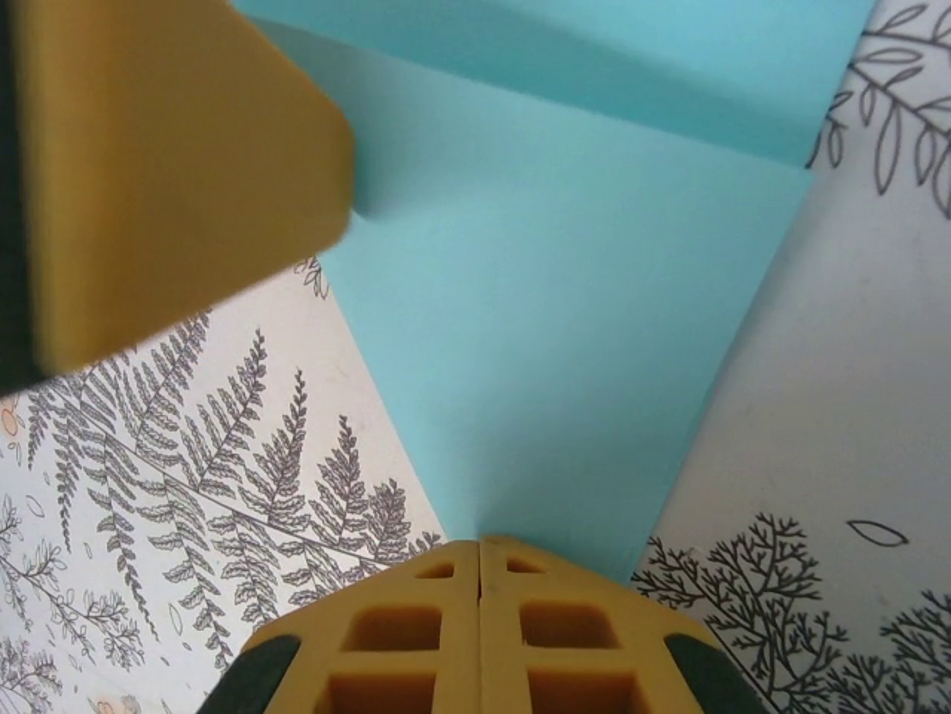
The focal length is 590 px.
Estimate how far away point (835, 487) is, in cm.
6.9
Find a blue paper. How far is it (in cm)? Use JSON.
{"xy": [546, 275], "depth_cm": 8.0}
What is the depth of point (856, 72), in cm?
6.1
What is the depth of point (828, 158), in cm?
6.4
